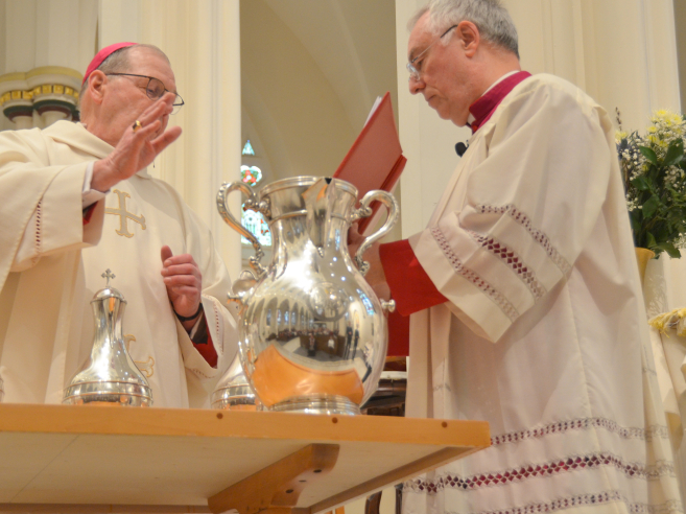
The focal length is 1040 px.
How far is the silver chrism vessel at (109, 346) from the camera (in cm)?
222.1
